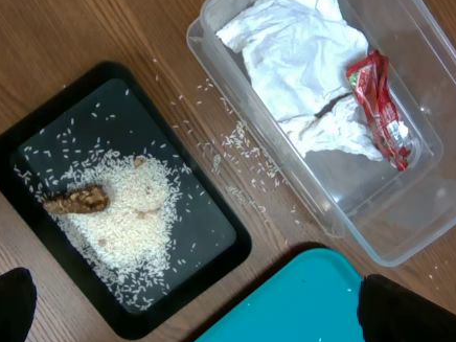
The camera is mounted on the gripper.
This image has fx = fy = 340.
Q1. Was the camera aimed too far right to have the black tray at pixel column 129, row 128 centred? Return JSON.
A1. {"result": "yes"}

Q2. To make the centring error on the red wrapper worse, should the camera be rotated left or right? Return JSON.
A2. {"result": "left"}

